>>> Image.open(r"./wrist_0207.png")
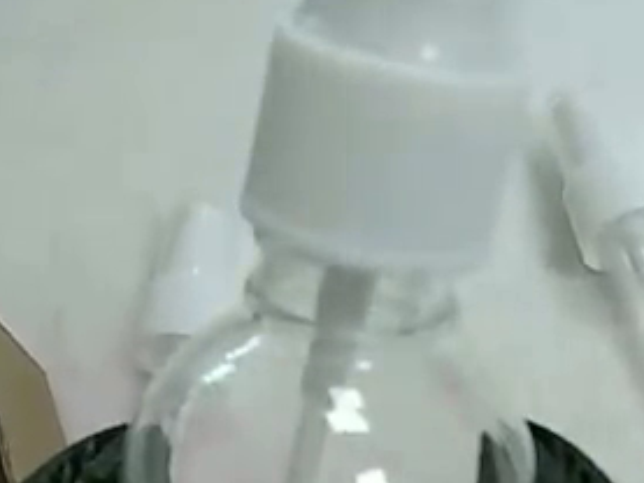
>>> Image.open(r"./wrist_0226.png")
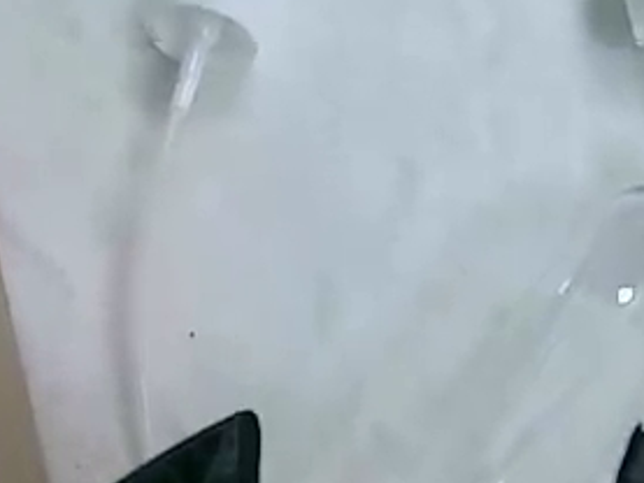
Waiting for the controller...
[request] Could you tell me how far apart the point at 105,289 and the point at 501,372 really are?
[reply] 87 millimeters.
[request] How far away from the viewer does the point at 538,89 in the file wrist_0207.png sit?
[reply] 285 millimeters.
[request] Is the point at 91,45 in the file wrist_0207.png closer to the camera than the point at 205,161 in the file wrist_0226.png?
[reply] No.
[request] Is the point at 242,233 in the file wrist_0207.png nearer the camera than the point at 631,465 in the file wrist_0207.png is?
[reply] No.
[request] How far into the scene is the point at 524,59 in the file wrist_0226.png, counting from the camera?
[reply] 247 millimeters.
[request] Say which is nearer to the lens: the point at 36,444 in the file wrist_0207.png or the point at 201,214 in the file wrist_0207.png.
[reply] The point at 36,444 in the file wrist_0207.png.
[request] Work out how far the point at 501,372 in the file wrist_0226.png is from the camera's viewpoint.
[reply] 218 millimeters.
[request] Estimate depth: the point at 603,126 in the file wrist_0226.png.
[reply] 240 millimeters.
